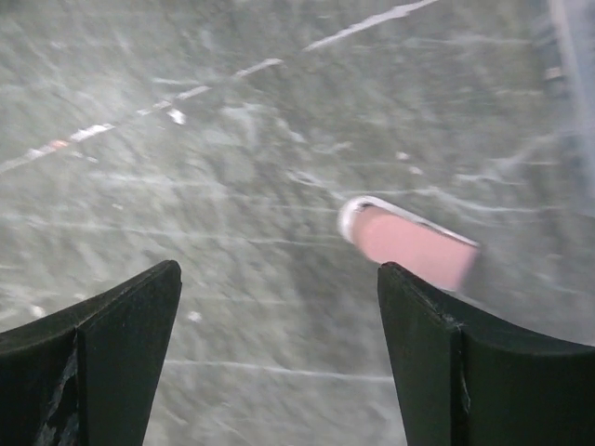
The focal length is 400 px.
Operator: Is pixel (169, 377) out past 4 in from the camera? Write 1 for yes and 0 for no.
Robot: 1
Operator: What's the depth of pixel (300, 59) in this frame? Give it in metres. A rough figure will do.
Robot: approx. 0.21 m
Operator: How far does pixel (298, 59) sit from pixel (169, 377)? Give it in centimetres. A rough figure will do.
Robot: approx. 19 cm
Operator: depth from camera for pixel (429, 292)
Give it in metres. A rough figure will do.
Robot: approx. 0.11 m
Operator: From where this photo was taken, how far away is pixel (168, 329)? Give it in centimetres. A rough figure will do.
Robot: approx. 14 cm
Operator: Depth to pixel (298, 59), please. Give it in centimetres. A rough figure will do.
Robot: approx. 21 cm
